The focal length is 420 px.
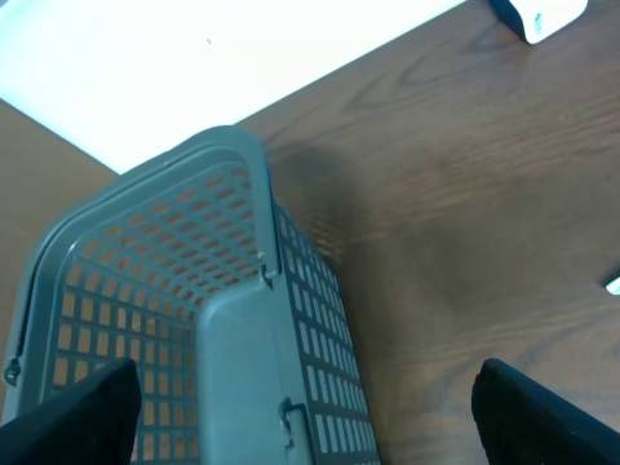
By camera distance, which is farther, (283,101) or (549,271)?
(283,101)

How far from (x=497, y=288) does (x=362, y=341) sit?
0.17 meters

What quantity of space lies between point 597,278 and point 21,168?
32.69 inches

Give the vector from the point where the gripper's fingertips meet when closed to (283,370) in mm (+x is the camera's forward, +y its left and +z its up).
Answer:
(182, 15, -57)

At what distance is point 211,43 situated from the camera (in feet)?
2.23

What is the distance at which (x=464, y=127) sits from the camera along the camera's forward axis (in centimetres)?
59.0

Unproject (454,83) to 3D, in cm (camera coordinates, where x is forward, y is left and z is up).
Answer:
(62.8, -21.5, 22.3)

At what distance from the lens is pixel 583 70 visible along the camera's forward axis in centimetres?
54.8

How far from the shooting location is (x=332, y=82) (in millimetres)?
744

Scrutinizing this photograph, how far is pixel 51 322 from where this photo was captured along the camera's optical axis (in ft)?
1.38

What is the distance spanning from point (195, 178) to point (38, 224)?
1.326 ft

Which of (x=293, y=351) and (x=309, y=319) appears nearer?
(x=293, y=351)

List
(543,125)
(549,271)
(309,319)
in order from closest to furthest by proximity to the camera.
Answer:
(309,319)
(549,271)
(543,125)

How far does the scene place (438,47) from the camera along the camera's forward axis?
66.8 centimetres

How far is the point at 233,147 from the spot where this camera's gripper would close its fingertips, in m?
0.31

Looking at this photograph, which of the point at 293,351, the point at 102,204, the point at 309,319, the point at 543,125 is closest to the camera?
the point at 293,351

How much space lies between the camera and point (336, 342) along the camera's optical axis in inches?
17.04

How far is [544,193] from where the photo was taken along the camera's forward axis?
1.673 feet

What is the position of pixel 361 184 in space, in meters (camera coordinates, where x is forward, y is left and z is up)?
(0.628, -0.076, 0.072)

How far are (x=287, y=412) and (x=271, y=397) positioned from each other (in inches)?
11.52

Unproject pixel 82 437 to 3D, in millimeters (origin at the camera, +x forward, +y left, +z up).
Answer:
(76, 42, -38)

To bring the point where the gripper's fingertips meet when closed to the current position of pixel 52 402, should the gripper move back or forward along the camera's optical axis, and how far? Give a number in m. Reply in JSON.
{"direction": "back", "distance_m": 0.023}

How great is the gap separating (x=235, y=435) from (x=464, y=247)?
379 mm

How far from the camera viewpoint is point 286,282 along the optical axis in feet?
0.97

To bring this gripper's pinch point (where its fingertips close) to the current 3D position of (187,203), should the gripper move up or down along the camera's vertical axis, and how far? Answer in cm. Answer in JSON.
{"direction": "up", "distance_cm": 6.5}

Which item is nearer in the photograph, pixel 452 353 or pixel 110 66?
pixel 452 353

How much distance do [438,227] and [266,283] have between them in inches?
12.59
